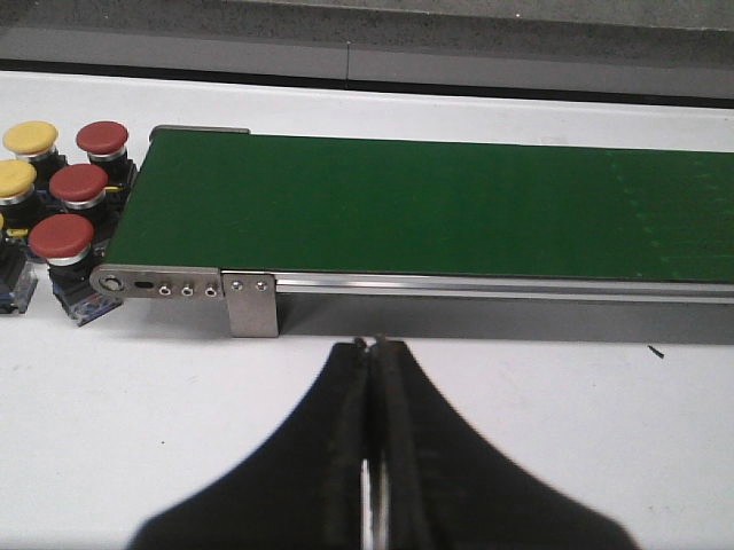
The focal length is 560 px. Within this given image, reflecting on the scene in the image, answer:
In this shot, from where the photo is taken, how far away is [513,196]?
428 millimetres

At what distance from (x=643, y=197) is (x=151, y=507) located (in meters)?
0.402

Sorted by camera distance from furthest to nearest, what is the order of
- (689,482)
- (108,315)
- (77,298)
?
(108,315) → (77,298) → (689,482)

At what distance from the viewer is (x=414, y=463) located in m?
0.073

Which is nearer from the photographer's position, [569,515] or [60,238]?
[569,515]

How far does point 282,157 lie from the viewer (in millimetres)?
445

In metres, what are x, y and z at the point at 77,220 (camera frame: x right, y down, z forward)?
(-0.191, -0.019, 0.374)

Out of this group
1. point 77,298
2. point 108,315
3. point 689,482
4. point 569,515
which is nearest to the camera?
point 569,515

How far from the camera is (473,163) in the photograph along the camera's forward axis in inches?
17.92

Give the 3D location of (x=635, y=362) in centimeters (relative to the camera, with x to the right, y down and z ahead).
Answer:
(19.6, 8.3, 41.5)

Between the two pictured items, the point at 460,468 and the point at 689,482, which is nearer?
the point at 460,468

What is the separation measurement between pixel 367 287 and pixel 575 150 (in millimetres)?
230

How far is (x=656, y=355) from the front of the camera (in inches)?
16.55

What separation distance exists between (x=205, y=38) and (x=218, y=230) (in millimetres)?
323

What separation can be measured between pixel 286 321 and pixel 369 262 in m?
0.091

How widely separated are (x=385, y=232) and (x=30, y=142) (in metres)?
0.278

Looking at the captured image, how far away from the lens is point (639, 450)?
14.51 inches

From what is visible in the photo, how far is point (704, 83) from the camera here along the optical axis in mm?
652

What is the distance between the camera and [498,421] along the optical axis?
14.81 inches

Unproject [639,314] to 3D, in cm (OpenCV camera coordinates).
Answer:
(21.4, 5.1, 44.7)

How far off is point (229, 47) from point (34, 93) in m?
0.210

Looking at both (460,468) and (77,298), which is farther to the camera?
(77,298)

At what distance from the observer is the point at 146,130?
1.876 ft
